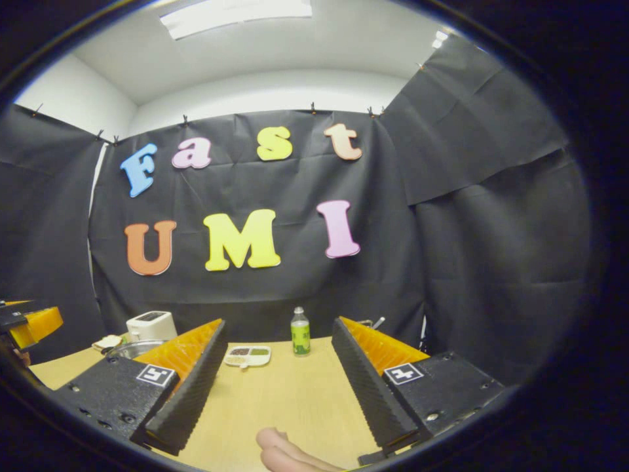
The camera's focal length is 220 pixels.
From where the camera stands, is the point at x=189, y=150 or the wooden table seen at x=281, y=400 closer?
The wooden table seen at x=281, y=400.
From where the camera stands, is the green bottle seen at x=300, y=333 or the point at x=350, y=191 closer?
The green bottle seen at x=300, y=333.
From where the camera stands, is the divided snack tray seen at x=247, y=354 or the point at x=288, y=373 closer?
The point at x=288, y=373.
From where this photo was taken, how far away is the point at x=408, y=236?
101.4 centimeters.
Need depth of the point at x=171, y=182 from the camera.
89.9 centimeters.
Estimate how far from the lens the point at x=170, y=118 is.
101.5 centimeters.
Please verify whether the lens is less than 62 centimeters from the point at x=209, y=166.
Nope.
